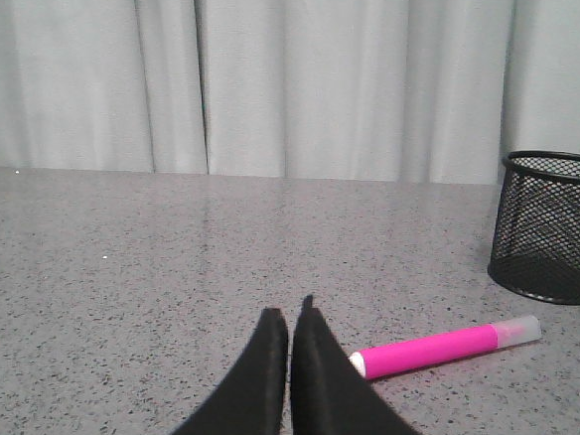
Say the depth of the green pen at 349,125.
There isn't a green pen in this view.
How far away from the viewer does the pen at 440,348 sit?
Roughly 285 millimeters.
Find the bin and give the pixel.
551,226
